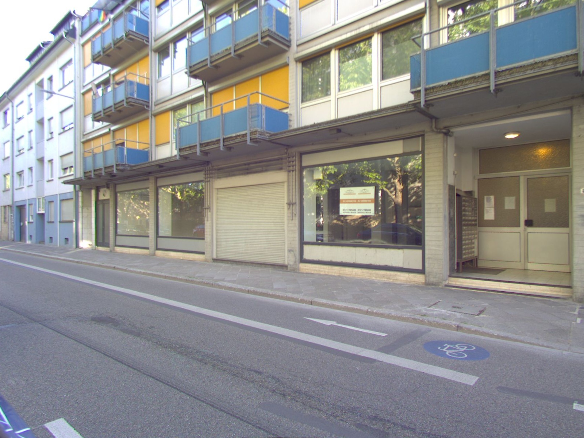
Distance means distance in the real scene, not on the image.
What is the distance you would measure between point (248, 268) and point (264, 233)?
1.23m

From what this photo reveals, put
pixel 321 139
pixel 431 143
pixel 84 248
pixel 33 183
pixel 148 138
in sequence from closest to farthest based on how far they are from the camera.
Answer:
pixel 431 143 → pixel 321 139 → pixel 148 138 → pixel 84 248 → pixel 33 183

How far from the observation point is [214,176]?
12730 millimetres

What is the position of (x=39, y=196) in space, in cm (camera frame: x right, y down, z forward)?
(-1862, -161, 2629)

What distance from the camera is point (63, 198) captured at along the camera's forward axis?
74.5ft

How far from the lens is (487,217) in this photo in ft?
31.4

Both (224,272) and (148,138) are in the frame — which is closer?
(224,272)

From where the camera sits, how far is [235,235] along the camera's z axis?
12.3m

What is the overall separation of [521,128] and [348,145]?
3.79 meters

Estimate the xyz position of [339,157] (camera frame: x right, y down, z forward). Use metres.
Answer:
(1.25, -1.57, 9.63)

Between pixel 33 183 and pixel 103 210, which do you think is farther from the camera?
pixel 33 183

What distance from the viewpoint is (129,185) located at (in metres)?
17.1

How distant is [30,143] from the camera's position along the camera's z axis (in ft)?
92.1

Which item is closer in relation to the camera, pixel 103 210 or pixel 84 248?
pixel 103 210

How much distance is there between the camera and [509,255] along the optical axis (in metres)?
9.26

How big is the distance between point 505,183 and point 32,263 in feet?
58.6

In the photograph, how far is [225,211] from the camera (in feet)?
41.4

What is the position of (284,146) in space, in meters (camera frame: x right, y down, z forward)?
(-0.22, -2.04, 10.60)

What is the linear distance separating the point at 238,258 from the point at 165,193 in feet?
19.2

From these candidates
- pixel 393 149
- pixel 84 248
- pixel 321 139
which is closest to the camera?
pixel 393 149

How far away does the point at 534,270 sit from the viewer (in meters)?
8.90

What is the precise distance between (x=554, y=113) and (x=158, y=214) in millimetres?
13968

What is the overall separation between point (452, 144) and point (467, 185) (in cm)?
189
